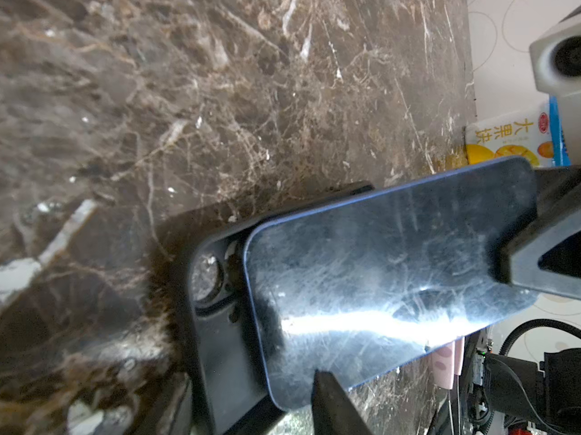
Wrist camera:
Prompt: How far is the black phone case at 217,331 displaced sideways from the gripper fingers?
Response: 1.1 cm to the left

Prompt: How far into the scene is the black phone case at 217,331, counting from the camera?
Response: 10.6 cm

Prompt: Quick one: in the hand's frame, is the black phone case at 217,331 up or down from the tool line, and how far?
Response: 0.7 cm up

